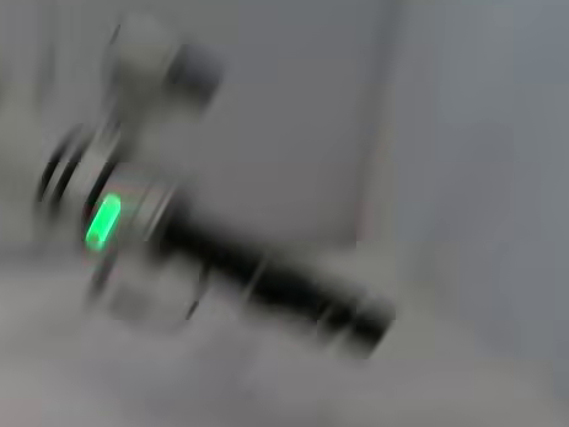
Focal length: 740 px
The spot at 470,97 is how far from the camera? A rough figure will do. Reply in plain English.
Relative to the camera, the spot at 470,97 sits at a depth of 78 centimetres.
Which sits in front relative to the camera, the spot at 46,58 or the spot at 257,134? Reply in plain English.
Of the two, the spot at 46,58 and the spot at 257,134, the one nearest the camera is the spot at 46,58.
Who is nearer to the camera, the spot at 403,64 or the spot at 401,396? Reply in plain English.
Of the spot at 401,396 and the spot at 403,64, the one nearer the lens is the spot at 401,396.
